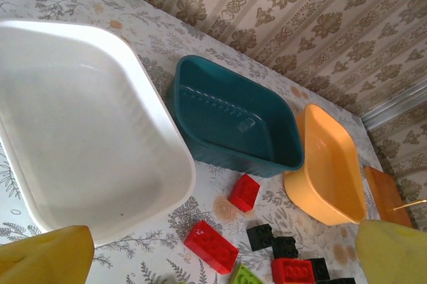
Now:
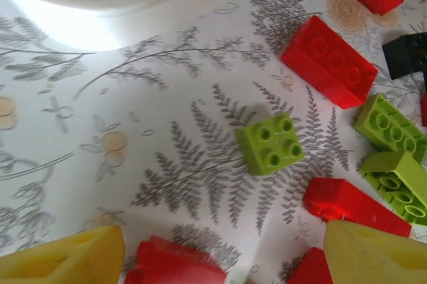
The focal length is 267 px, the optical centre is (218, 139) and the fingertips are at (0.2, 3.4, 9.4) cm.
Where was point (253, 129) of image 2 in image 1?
out of view
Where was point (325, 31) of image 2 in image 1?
[208, 228]
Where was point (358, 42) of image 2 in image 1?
[231, 229]
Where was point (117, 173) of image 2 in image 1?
out of view
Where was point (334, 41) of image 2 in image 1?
[213, 234]
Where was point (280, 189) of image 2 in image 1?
out of view
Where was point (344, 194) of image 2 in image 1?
out of view
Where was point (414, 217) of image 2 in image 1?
out of view
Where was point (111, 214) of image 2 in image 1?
out of view
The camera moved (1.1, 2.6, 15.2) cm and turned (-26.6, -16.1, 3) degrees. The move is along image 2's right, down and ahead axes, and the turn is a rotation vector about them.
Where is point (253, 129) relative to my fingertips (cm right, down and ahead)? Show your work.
Same point in image 1: out of view, so can't triangulate
Depth by eye: about 15.9 cm
Right of the camera = (x - centre x) * depth / focal length = (253 - 218) * 15.9 / 267 = 2.1 cm
Down from the camera = (y - centre y) * depth / focal length = (129 - 139) * 15.9 / 267 = -0.6 cm
From the fingertips = (right, down, depth) - fingertips = (2.1, -0.6, 15.9) - (0.2, 3.4, 9.4) = (1.9, -4.0, 6.5) cm
Between the fingers? no
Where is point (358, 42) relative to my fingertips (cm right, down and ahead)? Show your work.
Same point in image 1: (231, 229)
Lens distortion: small
With the camera's turn undone = (231, 229) rotated by (26.6, 16.1, -3) degrees = (310, 99)
Shift in y = 99 - 42 = 57 px
Pixels from centre = 99 - 139 = -40 px
Depth = (focal length * move down - pixels from centre * move ahead) / shift = (267 * 2.6 - (-40) * 15.2) / 57 = (694.2 - (-608)) / 57 = 1302.2 / 57 = 22.8 cm
Right of the camera = (x - centre x) * depth / focal length = (358 - 218) * 22.8 / 267 = 12.0 cm
Down from the camera = (y - centre y) * depth / focal length = (42 - 139) * 22.8 / 267 = -8.3 cm
From the fingertips = (right, down, depth) - fingertips = (12.0, -8.3, 22.8) - (0.2, 3.4, 9.4) = (11.8, -11.7, 13.4) cm
Between the fingers? no
